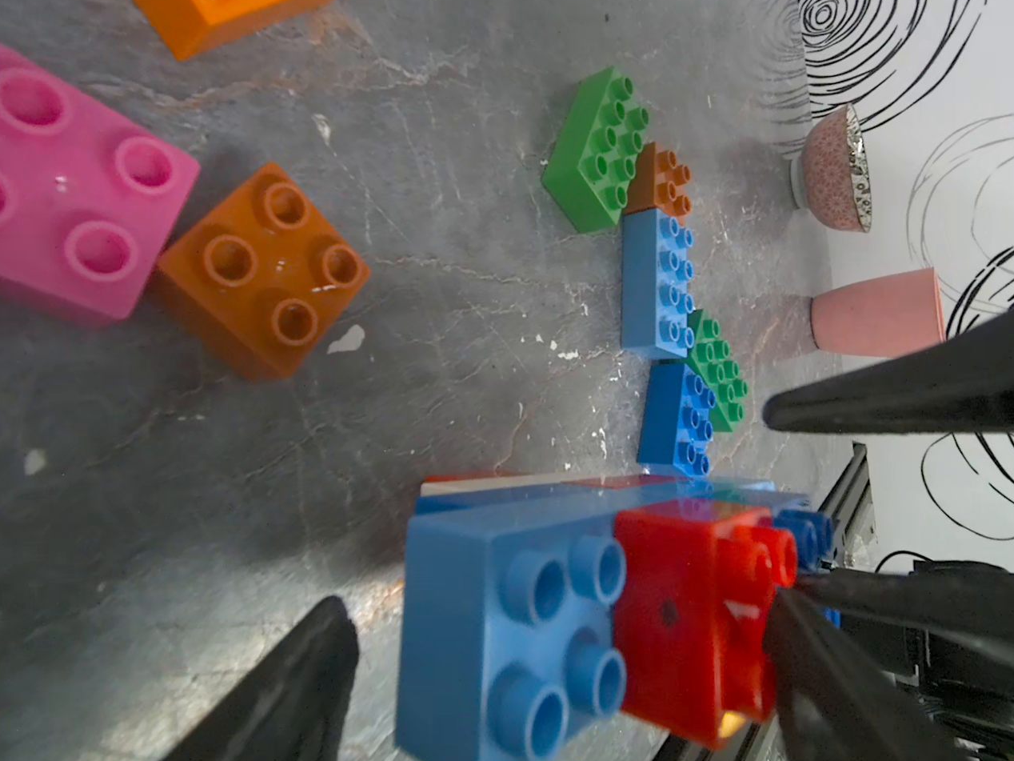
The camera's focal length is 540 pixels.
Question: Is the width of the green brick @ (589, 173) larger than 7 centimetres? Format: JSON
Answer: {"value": false}

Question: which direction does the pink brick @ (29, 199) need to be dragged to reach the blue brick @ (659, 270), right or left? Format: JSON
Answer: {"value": "right"}

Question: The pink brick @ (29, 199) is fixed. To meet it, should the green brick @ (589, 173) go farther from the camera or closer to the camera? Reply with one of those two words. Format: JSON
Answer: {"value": "closer"}

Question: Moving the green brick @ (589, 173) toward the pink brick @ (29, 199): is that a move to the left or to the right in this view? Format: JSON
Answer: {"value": "left"}

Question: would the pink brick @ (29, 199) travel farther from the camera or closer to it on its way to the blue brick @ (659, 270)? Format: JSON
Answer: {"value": "farther"}

